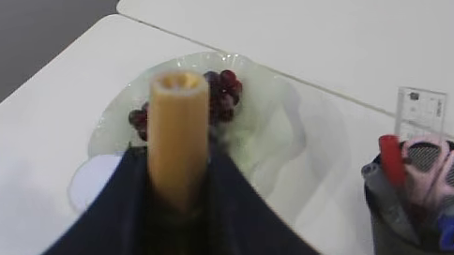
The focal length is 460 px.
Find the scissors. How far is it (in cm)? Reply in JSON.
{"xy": [441, 172], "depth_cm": 31.6}
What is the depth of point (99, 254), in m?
0.072
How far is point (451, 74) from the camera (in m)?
0.483
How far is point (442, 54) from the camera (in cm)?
50.6
